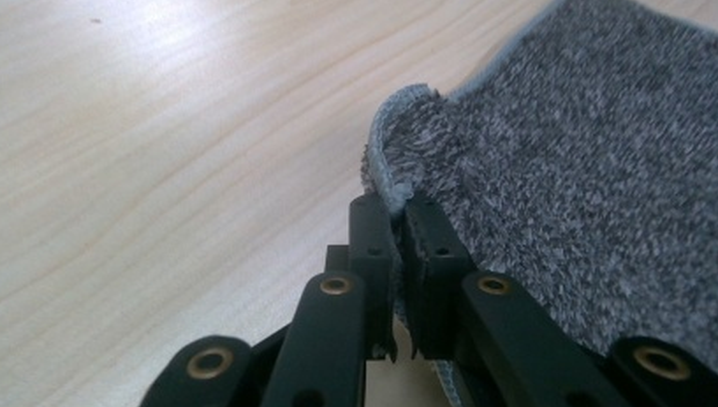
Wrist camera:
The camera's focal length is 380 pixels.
### Need depth of the point at (310, 104) from the camera. (in centimeters) Number only.
17.9

### How much distance lies between the point at (380, 25) and the point at (106, 124), point to point, in centimeters? Number only.
14.6

### Could you estimate how far the point at (161, 154) is from the camera, in centimeters? Number only.
15.6

### Quick one: the point at (315, 323) or the point at (169, 219), which is farther out from the camera?
point at (169, 219)

